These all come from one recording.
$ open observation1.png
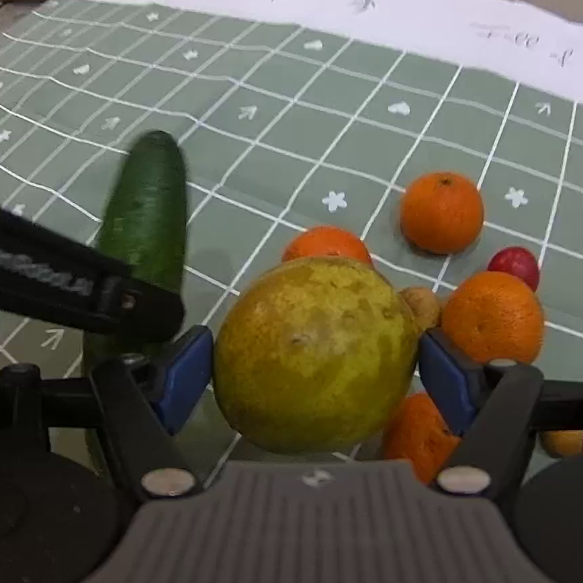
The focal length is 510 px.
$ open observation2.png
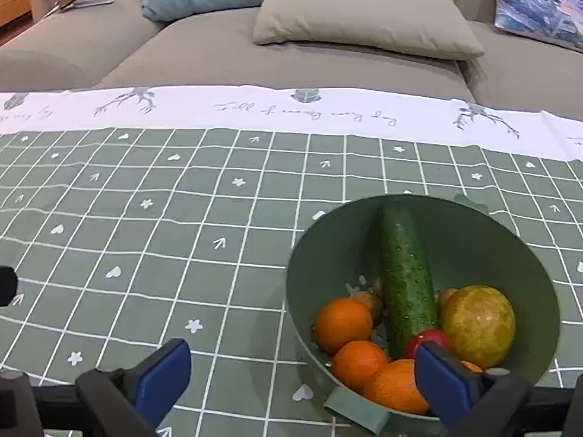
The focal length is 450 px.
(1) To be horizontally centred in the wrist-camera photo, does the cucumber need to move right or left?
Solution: Left.
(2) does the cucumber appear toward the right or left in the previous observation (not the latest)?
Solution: Left.
